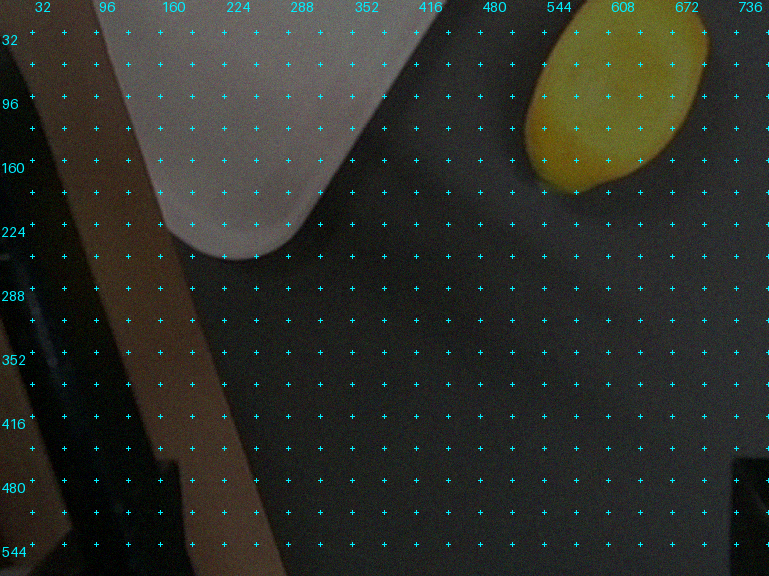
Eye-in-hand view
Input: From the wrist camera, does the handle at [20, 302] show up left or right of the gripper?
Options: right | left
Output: left
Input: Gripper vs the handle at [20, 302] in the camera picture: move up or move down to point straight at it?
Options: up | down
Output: up
